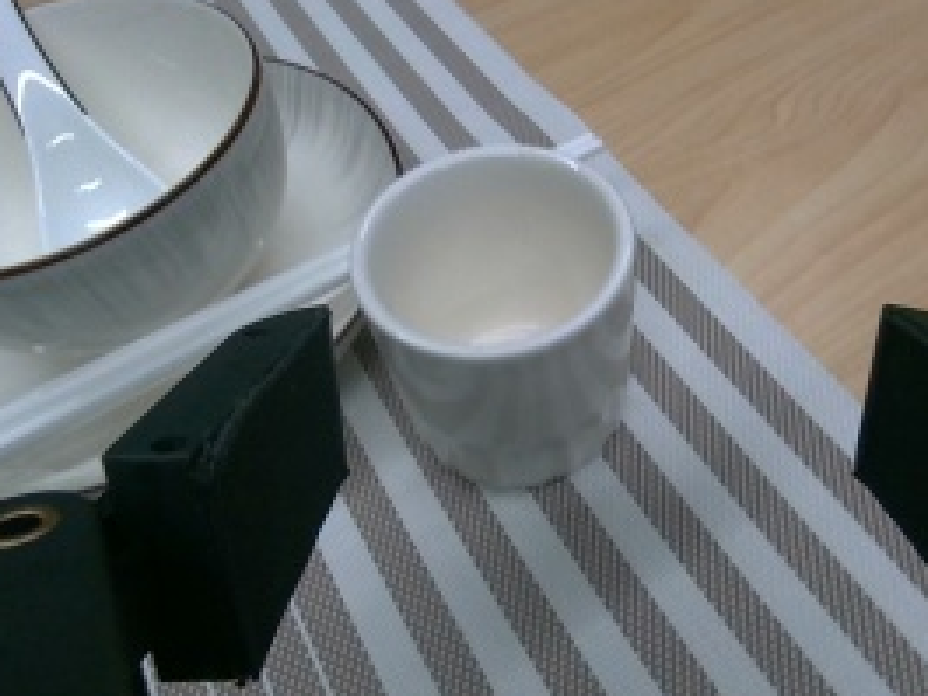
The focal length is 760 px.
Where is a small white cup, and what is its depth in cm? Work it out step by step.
Position in the image: (492, 253)
Edge pixels: (492, 148), (492, 484)
Apparent size = 484 - 148 = 336 px
Physical size: about 8.6 cm
Depth = focal length * physical size / apparent size = 760 * 8.6 / 336 = 19.5 cm
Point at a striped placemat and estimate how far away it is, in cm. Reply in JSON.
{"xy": [663, 631], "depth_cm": 18.8}
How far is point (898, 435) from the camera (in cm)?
10.2
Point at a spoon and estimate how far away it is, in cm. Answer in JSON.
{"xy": [96, 183], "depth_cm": 22.8}
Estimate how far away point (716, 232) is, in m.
0.259
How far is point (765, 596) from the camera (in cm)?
19.1
